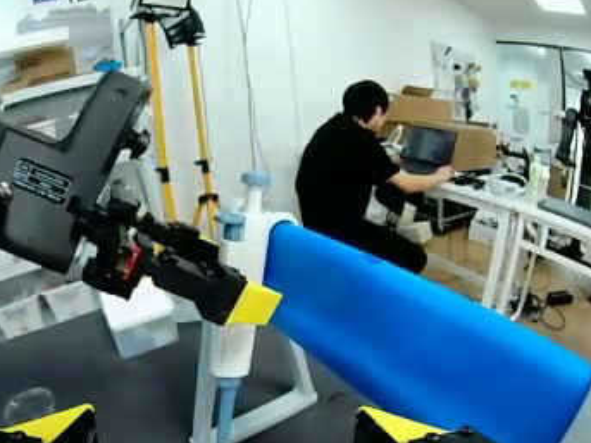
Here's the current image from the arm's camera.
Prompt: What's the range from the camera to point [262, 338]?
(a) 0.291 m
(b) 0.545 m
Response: b

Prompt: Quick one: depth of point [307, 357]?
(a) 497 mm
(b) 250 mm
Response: a

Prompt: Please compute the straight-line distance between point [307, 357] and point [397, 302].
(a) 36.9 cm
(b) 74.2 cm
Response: a

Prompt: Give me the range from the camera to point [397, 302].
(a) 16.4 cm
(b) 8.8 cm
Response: a

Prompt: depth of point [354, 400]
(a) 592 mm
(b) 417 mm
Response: b

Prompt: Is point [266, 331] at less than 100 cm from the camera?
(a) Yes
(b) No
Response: a

